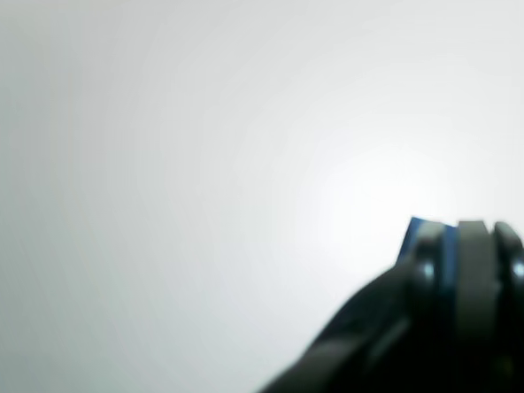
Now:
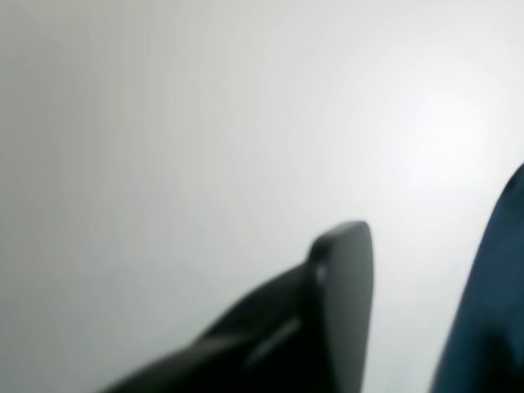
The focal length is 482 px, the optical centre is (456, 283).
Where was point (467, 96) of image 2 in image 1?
[297, 299]
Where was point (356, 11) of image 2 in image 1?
[193, 231]
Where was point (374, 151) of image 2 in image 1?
[207, 364]
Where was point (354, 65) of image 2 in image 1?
[190, 282]
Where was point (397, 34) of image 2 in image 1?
[232, 248]
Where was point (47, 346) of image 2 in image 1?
out of view
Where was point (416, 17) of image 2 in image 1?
[250, 230]
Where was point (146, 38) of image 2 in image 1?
out of view
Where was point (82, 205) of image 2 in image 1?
out of view
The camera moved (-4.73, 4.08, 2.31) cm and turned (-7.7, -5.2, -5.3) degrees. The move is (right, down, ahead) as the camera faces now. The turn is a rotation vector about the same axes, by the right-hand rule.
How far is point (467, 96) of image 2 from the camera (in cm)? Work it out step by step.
Same point in image 1: (297, 299)
Lens distortion: small
Corrected for the turn = (297, 299) rotated by (7.7, 5.2, 5.3) degrees = (346, 222)
Parallax in y = 222 − 96 = 126 px
Pixels from centre = 222 − 283 = -61 px
Depth = (focal length × move down − pixels from centre × move ahead) / parallax = (482 × 4.08 − (-61) × 2.31) / 126 = (1966.56 − (-140.91)) / 126 = 2107.47 / 126 = 16.7 cm
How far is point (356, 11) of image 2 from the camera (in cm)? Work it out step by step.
Same point in image 1: (193, 231)
Lens distortion: small
Corrected for the turn = (193, 231) rotated by (7.7, 5.2, 5.3) degrees = (250, 146)
Parallax in y = 146 − 11 = 135 px
Pixels from centre = 146 − 283 = -137 px
Depth = (focal length × move down − pixels from centre × move ahead) / parallax = (482 × 4.08 − (-137) × 2.31) / 135 = (1966.56 − (-316.47)) / 135 = 2283.03 / 135 = 16.9 cm
